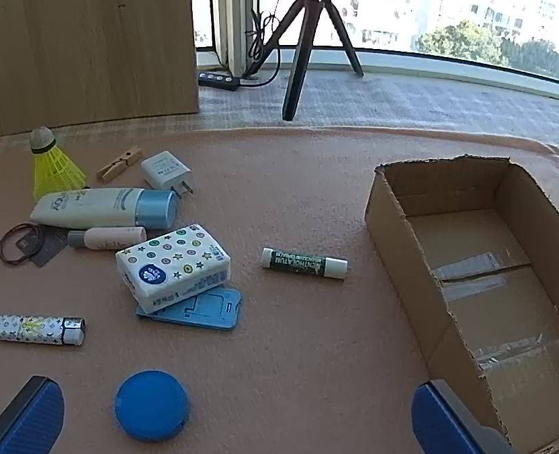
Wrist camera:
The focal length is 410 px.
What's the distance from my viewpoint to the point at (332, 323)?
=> around 30.0 centimeters
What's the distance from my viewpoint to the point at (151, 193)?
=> around 34.9 centimeters
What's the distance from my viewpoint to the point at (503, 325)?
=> around 29.9 centimeters
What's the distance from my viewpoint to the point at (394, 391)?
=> around 26.4 centimeters
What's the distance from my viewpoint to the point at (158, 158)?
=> around 39.2 centimeters
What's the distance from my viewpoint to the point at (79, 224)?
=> around 33.6 centimeters
